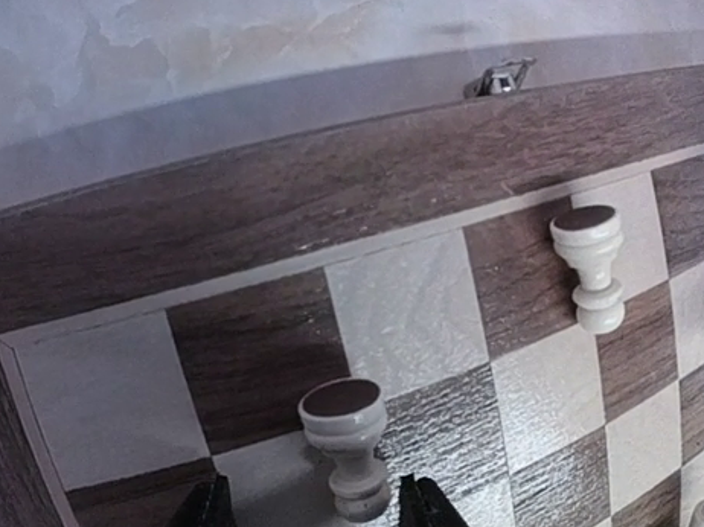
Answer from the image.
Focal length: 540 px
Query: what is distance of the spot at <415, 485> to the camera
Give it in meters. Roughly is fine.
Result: Approximately 0.09 meters.
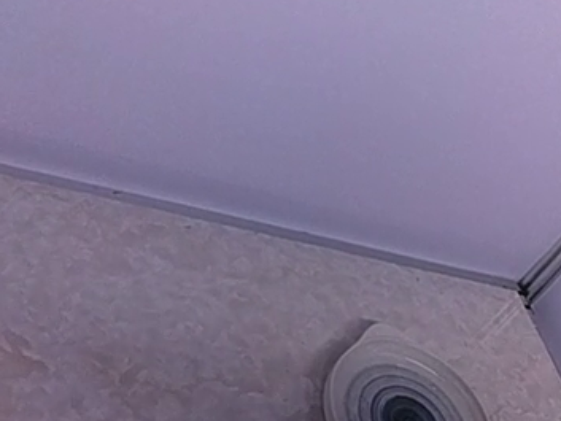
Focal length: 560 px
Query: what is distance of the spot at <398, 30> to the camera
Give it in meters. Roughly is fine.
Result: Approximately 0.55 meters.
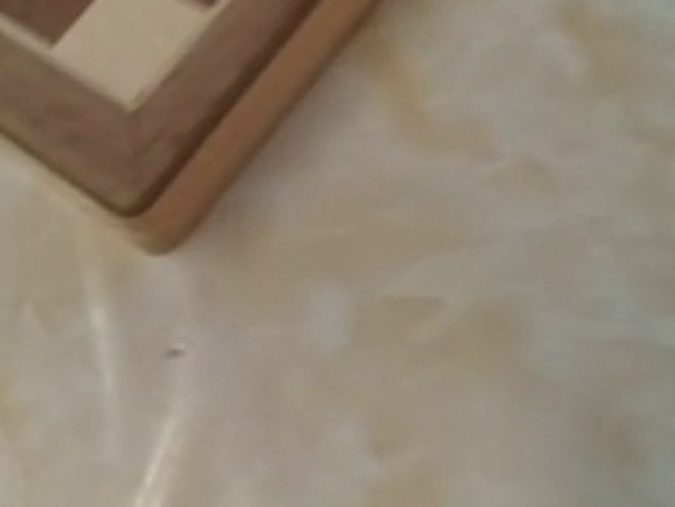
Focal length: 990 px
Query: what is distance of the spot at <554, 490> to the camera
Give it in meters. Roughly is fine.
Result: Approximately 0.21 meters.
